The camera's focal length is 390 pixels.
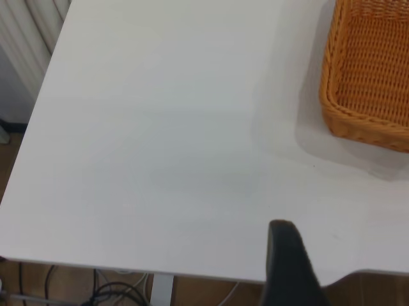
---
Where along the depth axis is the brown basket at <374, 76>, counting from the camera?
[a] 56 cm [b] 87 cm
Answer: a
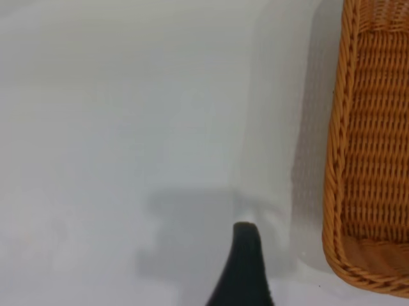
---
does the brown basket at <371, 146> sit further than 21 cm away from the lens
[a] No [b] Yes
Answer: b
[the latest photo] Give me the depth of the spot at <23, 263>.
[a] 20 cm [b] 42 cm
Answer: b
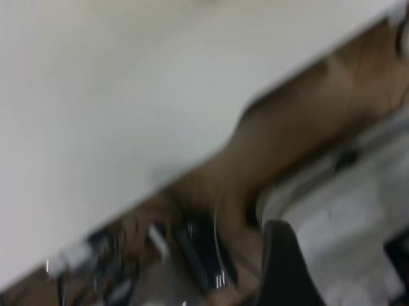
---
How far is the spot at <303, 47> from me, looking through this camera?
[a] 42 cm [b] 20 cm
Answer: a
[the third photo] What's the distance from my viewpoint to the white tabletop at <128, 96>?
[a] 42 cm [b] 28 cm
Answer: a
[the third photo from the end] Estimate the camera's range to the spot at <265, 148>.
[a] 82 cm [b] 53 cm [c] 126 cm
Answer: b
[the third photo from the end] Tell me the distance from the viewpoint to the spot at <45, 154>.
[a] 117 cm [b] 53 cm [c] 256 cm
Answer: b
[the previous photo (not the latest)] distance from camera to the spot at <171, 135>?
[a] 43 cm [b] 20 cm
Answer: a
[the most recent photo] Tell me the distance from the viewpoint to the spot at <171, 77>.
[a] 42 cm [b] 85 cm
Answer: a
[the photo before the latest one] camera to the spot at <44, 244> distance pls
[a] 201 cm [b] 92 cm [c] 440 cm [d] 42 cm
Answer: d
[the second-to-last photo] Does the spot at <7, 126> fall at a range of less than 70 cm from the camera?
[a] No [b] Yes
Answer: b
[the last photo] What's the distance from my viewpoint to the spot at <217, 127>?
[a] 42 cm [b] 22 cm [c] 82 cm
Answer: a
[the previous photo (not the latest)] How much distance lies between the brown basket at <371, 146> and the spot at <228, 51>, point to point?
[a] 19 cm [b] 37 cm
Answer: a
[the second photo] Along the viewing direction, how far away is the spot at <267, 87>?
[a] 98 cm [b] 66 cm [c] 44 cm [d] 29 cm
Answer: c
